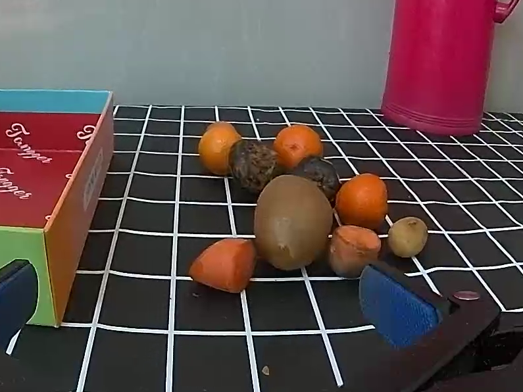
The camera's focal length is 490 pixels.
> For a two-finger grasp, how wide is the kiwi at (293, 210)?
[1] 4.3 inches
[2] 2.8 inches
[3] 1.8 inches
3
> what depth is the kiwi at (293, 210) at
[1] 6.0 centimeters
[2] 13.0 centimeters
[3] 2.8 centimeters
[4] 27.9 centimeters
4
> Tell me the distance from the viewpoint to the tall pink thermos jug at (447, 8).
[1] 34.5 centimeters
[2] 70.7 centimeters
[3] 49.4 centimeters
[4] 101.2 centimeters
3
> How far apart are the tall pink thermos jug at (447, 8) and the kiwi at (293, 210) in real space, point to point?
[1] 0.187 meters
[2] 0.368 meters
2
